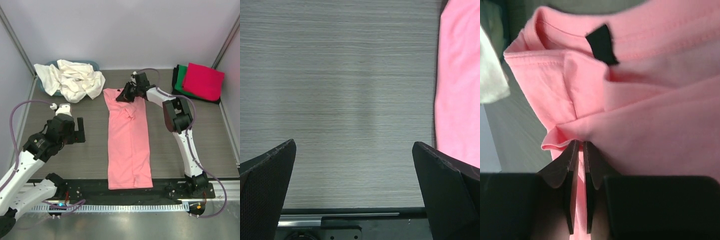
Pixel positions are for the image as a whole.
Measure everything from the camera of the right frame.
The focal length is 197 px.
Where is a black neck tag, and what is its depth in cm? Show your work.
Pixel: (600, 44)
Edges: (595, 29), (611, 65)
Span in the image = √((611 − 595)² + (65 − 29)²) = 39 px
Actual span ≈ 2.2 cm
Depth = focal length × actual span / span in the image = 197 × 2.2 / 39 = 11.1 cm
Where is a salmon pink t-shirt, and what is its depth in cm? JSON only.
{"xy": [663, 115], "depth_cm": 9.3}
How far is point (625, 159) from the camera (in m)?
0.118
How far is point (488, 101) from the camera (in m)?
0.226
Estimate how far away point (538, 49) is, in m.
0.144
